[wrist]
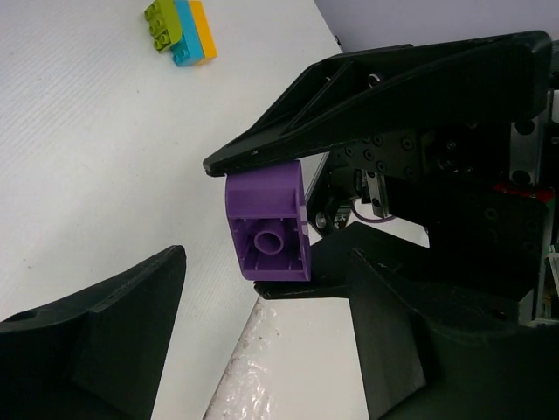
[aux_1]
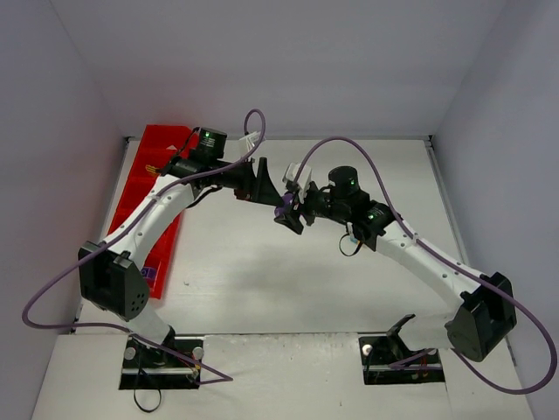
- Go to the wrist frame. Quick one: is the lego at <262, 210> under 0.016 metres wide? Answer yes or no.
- No
